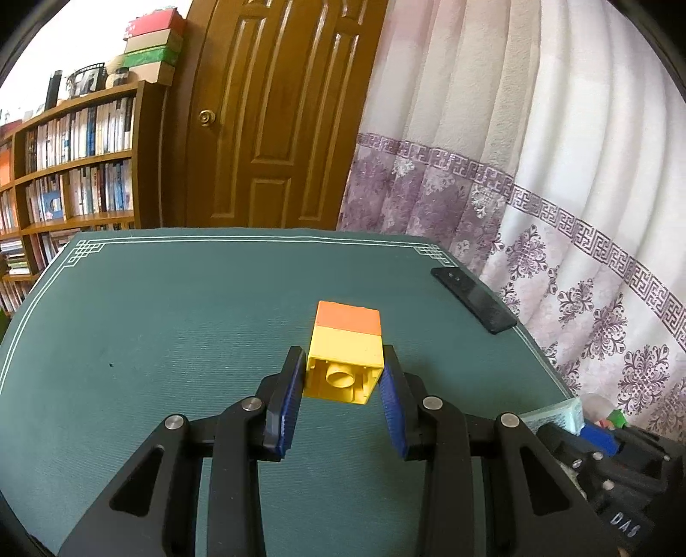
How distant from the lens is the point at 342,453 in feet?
0.567

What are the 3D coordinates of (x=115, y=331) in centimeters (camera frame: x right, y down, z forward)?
(-23.5, 4.7, 19.9)

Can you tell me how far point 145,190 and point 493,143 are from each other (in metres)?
1.138

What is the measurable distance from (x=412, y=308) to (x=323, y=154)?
0.972m

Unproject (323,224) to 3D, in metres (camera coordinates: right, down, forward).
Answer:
(-0.079, -0.305, 1.272)

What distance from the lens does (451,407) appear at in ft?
0.242

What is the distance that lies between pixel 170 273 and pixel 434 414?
34.3 cm

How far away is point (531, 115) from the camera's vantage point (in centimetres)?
35.9

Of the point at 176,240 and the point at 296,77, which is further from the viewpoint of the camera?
the point at 296,77

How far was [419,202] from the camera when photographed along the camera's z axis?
0.584 m

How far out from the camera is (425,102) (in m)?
0.505

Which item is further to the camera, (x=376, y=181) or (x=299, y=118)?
(x=299, y=118)

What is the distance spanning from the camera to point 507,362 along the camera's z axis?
289 mm

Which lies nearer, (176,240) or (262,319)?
(262,319)

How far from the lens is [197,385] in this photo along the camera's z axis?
189 mm

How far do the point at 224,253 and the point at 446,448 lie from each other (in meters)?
0.374

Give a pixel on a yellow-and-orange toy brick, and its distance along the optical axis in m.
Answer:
(346, 348), 0.109 m

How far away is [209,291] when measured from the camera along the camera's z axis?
0.287 metres
